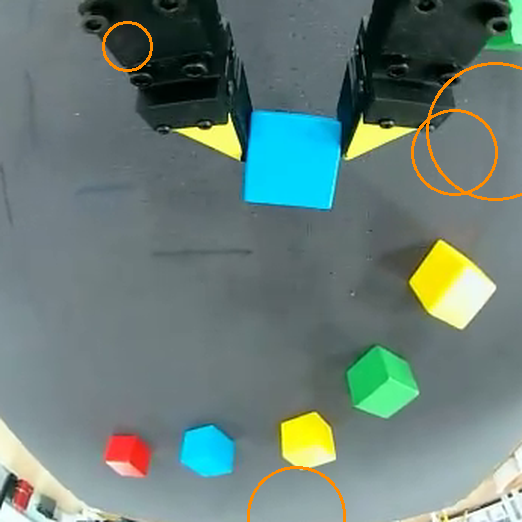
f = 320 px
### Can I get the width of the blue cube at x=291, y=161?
3.0 cm

